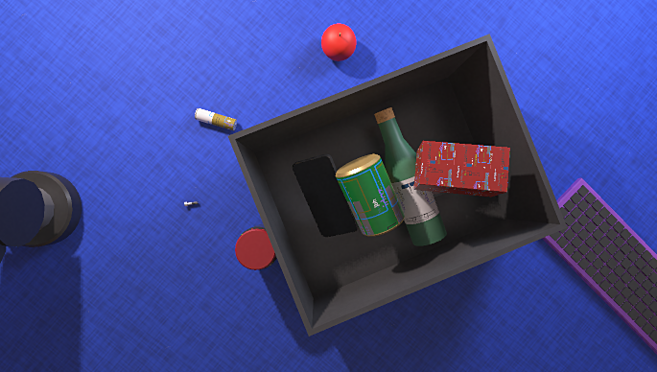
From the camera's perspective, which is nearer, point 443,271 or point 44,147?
point 443,271

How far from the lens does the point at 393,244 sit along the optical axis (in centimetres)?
71.3

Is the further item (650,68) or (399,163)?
(650,68)

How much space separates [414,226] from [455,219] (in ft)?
0.39

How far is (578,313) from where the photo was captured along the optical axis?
0.72 meters

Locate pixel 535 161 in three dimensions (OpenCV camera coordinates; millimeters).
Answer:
(298, -35, 555)

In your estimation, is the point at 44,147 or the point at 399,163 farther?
the point at 44,147

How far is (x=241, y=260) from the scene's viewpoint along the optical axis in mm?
595

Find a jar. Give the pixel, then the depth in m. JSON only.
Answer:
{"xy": [255, 248], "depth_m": 0.596}

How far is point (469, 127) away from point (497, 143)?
0.09m

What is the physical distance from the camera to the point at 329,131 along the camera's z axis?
717 millimetres

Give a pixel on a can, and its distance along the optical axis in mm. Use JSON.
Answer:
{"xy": [370, 195], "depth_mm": 569}

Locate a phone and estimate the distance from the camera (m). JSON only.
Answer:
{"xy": [324, 196], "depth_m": 0.665}

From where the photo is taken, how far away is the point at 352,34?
678 millimetres

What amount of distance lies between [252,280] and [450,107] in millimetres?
482

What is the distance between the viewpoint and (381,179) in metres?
0.57

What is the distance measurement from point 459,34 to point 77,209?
75.8cm

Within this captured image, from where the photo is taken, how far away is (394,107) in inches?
28.42

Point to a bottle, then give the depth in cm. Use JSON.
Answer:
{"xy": [403, 182], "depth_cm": 62.8}

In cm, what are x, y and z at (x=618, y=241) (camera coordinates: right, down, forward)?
(53.7, 10.2, 70.9)

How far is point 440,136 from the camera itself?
0.72m
